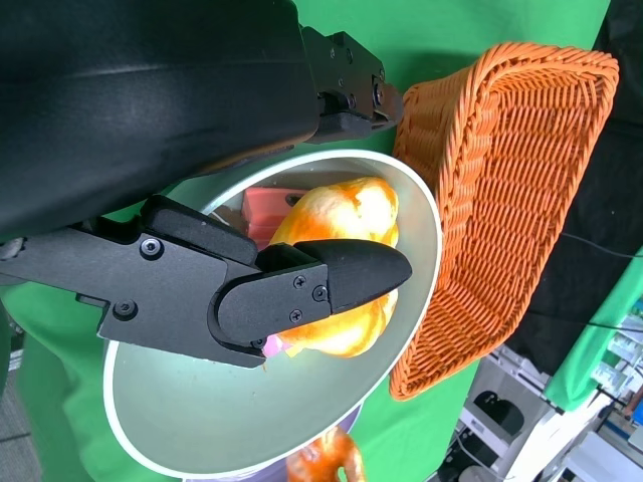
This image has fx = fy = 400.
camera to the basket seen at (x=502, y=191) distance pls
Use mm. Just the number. 391
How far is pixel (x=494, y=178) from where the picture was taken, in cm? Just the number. 39.2
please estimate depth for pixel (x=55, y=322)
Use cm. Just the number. 22.1
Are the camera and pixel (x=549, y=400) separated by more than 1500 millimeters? nope
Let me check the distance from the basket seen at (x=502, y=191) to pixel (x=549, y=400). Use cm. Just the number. 82.1
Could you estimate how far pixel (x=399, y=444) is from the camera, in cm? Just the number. 61.5
